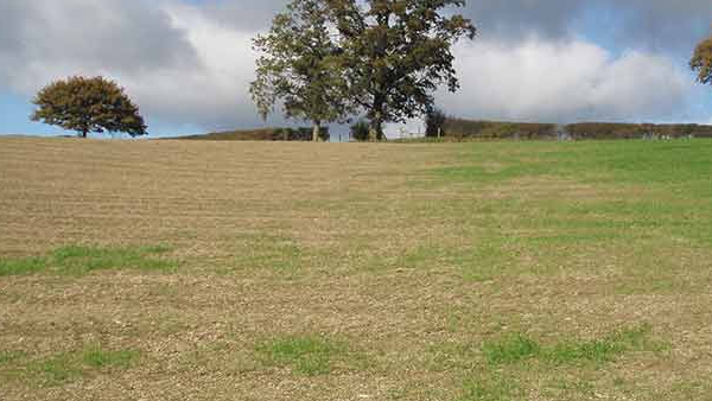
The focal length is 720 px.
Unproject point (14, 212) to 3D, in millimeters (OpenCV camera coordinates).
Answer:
(-7200, 252, 15796)

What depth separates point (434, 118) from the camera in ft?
173

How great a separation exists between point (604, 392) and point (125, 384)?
459cm

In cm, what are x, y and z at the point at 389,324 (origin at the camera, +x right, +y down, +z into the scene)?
(42, 153, 890)

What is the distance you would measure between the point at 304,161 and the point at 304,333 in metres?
22.0

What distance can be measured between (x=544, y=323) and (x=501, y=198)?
11.3m

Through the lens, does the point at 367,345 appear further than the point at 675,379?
Yes

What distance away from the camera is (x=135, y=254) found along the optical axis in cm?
1261

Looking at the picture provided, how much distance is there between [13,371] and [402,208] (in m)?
12.0

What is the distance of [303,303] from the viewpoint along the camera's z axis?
9.87 meters

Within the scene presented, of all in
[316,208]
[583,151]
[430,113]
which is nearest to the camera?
[316,208]

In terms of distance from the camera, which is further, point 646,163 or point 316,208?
point 646,163

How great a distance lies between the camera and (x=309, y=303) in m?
9.87

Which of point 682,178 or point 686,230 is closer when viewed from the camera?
point 686,230

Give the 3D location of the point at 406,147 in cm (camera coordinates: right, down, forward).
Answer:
(276, -288, 3889)

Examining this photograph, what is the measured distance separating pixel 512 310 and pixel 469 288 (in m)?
1.19

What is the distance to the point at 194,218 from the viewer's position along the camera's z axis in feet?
53.4

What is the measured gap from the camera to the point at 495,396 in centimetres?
666

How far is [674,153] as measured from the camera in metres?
29.5

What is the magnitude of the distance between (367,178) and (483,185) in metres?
4.46

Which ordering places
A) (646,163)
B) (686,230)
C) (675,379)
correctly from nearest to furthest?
(675,379)
(686,230)
(646,163)

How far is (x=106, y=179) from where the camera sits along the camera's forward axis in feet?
71.7

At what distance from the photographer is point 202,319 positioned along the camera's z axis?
30.1 ft
